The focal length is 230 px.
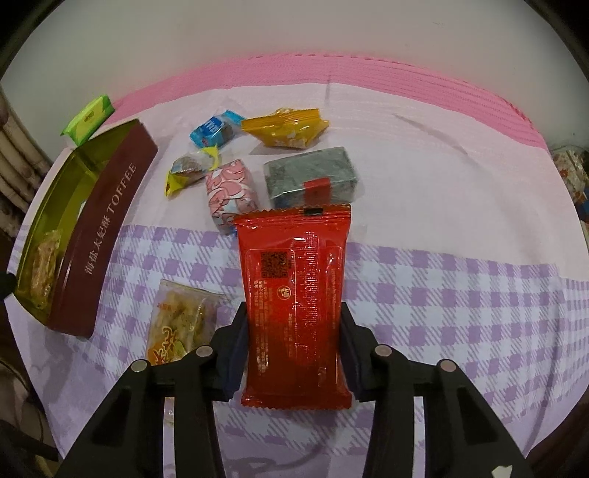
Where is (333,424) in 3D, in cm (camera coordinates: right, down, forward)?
(2.4, 10.3, 10.4)

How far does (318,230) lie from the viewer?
0.366ft

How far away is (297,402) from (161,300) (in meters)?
0.104

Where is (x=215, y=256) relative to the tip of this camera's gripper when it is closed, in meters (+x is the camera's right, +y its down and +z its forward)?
(-0.056, -0.032, 0.025)

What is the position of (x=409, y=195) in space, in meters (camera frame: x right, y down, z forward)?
(0.093, -0.044, 0.162)

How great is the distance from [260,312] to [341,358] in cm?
4.4

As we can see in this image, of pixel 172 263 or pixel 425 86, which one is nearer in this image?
pixel 172 263

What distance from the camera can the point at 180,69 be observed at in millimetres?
334

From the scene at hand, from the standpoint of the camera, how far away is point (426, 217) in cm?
15.2

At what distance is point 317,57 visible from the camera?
0.964 feet

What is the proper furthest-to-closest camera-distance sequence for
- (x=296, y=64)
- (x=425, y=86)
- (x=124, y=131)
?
(x=296, y=64) → (x=425, y=86) → (x=124, y=131)

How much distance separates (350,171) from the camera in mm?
144

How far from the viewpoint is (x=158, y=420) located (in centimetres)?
5.0

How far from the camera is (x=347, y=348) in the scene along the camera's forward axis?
86mm

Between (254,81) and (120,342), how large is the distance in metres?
0.365

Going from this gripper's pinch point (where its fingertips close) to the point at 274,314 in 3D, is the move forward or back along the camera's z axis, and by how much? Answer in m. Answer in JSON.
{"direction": "back", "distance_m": 0.025}

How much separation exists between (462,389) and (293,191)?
0.137m

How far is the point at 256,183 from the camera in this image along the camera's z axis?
0.585 feet

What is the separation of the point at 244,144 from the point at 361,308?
7.05 inches

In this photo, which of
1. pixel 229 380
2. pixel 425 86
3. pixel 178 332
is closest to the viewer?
pixel 229 380

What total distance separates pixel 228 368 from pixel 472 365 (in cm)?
15.4

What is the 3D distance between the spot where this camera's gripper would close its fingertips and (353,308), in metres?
0.035

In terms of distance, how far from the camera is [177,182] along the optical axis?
0.177 m

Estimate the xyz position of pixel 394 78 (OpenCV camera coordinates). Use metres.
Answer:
(0.158, -0.270, 0.255)

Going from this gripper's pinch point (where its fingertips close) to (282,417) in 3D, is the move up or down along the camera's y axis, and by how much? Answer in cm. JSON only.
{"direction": "down", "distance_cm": 6.3}

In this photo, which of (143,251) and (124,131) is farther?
(124,131)

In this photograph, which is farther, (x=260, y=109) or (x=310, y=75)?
(x=310, y=75)
